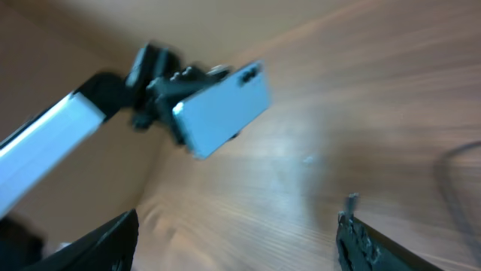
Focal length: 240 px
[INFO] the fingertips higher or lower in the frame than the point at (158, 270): higher
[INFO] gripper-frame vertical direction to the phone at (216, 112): down
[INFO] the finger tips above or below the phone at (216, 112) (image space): below
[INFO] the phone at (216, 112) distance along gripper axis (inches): 7.8
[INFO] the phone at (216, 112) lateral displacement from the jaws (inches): left 1.1
